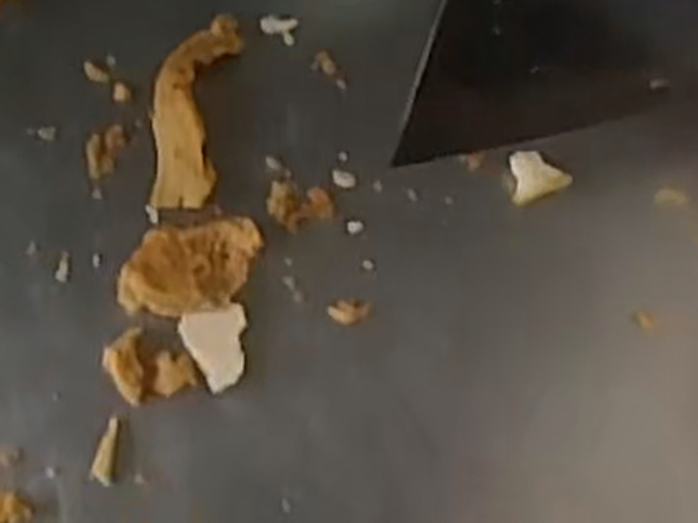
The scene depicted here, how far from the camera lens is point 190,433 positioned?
1.396ft

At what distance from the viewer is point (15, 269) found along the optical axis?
434mm

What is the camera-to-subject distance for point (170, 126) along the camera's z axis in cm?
44.6

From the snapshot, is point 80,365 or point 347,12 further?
point 347,12

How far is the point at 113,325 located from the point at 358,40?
148 mm

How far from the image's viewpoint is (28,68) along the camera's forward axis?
1.518ft

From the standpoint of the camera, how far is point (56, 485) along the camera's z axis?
41.8 cm

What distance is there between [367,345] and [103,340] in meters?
0.094

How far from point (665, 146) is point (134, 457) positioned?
0.749 ft

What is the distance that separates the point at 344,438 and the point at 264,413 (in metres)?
0.029

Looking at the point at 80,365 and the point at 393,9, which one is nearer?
the point at 80,365

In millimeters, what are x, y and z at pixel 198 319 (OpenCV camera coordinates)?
(-53, 20, 429)

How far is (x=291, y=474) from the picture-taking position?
16.87 inches

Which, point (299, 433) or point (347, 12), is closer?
point (299, 433)

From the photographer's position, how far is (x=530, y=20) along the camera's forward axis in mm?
336

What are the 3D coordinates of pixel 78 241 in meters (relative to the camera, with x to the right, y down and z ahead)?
(-0.099, -0.007, 0.439)

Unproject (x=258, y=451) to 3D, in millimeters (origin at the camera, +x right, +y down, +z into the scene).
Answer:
(-32, 66, 428)

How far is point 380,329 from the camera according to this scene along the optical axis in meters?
0.441

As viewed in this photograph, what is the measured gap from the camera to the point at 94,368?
429 mm

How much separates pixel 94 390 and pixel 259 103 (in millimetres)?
122
